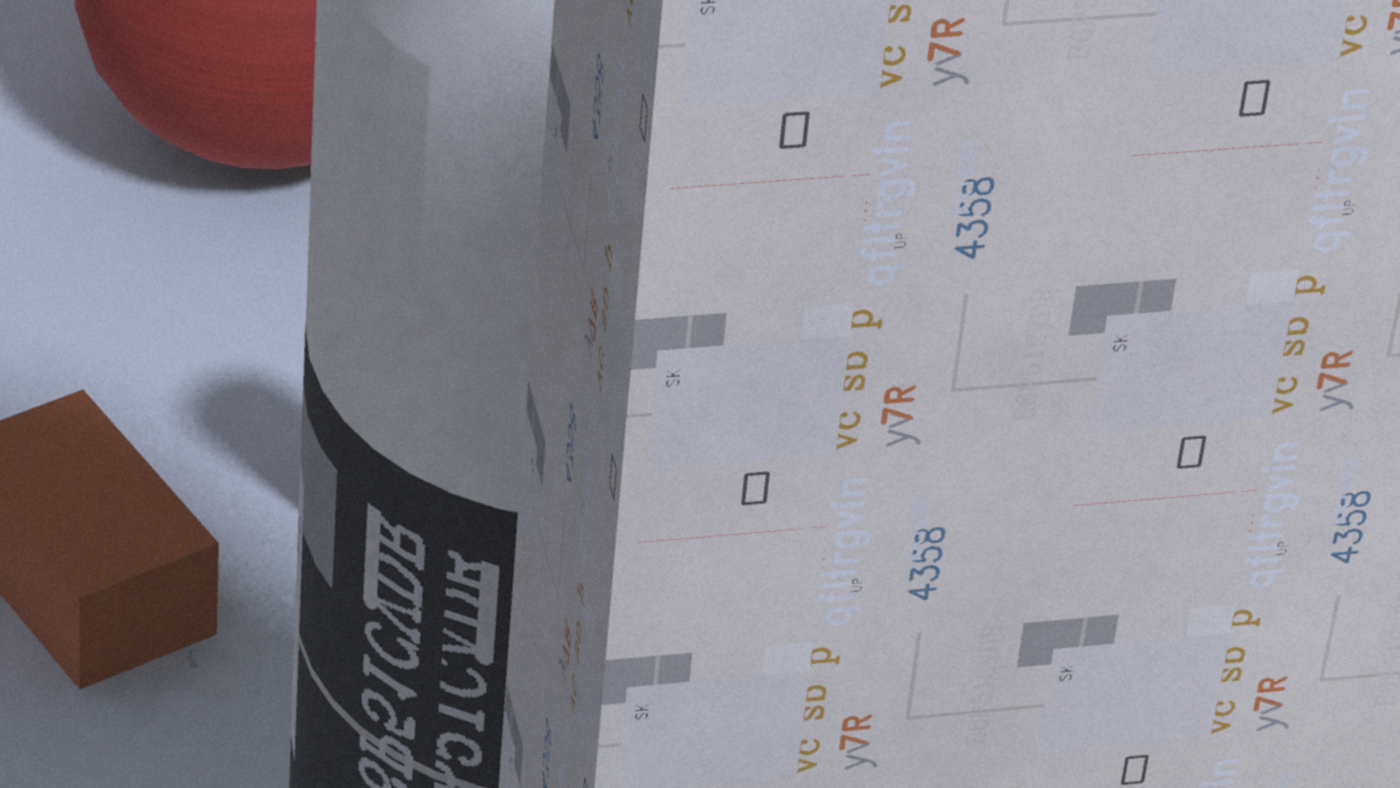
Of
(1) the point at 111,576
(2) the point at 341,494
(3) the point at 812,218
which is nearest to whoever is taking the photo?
(3) the point at 812,218

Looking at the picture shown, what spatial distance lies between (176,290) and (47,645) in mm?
108

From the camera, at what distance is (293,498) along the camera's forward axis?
104.0 centimetres

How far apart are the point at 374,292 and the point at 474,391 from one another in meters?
0.02

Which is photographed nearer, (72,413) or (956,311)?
(956,311)

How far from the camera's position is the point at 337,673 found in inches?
33.74

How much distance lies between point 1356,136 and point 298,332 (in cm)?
45.1

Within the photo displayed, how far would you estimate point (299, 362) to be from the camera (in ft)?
3.51

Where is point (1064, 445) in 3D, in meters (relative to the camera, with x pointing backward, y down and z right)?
(-0.680, 0.007, 0.046)

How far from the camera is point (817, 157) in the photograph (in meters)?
0.64

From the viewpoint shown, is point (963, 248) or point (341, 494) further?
point (341, 494)

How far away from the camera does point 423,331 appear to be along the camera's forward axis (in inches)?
31.36

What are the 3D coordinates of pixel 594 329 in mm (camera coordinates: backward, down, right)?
(-679, -8, -13)

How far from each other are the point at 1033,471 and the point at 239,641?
0.35 metres

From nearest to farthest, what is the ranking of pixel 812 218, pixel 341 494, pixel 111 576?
pixel 812 218, pixel 341 494, pixel 111 576

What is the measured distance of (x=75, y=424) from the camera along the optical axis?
101.7 centimetres

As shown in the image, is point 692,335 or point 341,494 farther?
point 341,494

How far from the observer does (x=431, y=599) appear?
82.9 cm

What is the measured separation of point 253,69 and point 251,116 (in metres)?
0.01

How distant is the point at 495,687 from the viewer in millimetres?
835

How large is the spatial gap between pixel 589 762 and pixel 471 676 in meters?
0.13

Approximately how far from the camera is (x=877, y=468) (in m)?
0.68

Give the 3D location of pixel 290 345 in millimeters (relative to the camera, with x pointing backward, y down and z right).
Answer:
(-1075, -10, -82)
